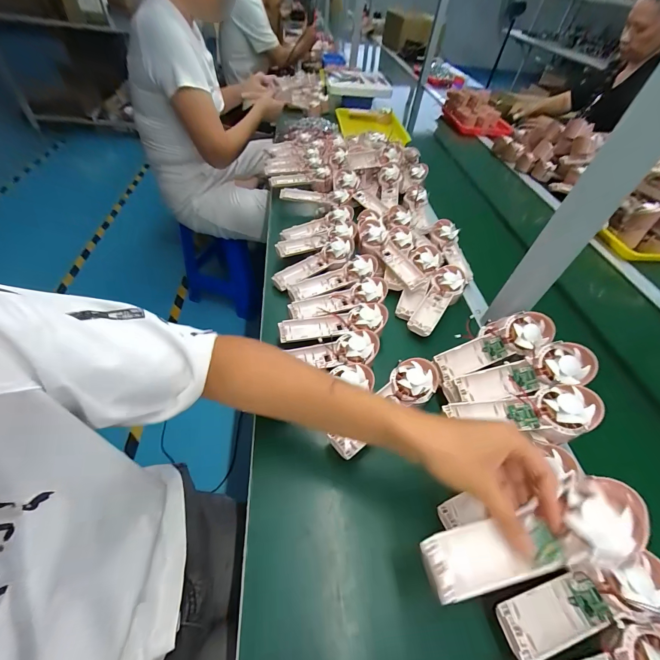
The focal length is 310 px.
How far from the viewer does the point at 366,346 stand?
457 millimetres

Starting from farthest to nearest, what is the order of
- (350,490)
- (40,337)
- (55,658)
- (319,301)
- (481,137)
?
(481,137), (319,301), (350,490), (55,658), (40,337)

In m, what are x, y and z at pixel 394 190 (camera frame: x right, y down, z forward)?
(0.174, -0.375, 0.822)

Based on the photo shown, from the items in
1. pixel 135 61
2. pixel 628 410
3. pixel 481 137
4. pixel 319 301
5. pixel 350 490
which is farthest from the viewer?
pixel 481 137

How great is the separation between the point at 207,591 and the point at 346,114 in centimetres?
160.0

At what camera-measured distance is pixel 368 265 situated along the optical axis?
0.585 m

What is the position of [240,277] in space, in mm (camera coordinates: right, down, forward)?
(-464, -271, 1579)

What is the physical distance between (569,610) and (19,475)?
49.4 centimetres

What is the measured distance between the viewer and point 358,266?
1.926ft

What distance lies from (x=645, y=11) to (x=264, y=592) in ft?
6.703

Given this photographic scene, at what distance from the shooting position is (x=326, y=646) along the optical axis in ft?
0.929

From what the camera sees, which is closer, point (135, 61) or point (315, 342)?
point (315, 342)

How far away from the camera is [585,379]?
39.6 centimetres

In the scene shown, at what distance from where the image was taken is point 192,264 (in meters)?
1.622

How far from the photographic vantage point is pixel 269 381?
0.300 m

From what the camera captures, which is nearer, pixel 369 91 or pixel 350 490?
pixel 350 490

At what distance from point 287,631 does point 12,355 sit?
33.6cm

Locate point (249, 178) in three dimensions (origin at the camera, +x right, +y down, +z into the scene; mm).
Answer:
(-346, -649, 1308)

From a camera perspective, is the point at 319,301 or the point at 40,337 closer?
the point at 40,337

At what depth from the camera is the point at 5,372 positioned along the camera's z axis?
0.613 feet

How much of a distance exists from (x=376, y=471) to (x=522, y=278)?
365 mm

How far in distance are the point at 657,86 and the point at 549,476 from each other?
1.264 feet

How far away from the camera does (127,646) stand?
0.315 meters
